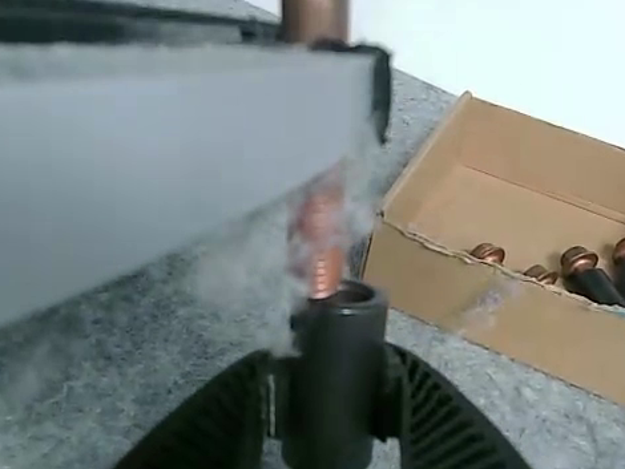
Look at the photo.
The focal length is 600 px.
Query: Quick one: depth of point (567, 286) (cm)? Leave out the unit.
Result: 31.0
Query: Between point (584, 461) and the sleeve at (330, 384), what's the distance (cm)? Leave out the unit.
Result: 17.6
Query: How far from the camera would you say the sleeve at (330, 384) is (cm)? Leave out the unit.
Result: 10.9
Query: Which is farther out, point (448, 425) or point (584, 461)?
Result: point (584, 461)
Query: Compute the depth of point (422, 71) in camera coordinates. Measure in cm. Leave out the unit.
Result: 50.2
